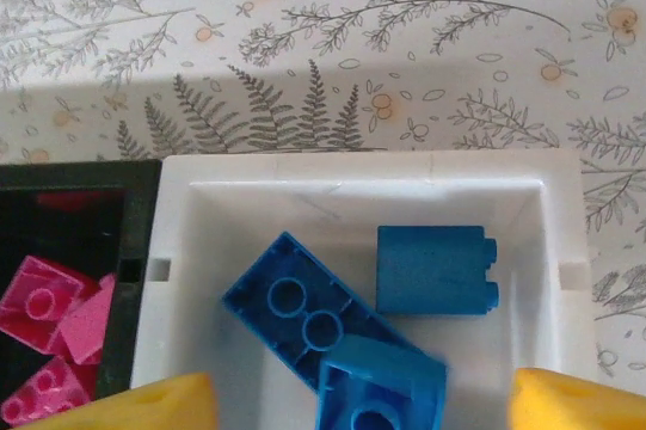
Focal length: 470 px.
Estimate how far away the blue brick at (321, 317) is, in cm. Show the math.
True size ≈ 3.2 cm
Edges: (283, 360), (348, 289)
Size in the image = √((348 - 283)² + (360 - 289)²) = 96 px
Distance from the camera = focal length · true size / size in the image = 470 · 3.2 / 96 = 15.7 cm
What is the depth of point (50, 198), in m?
0.153
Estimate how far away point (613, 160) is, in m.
0.200
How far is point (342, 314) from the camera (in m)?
0.155
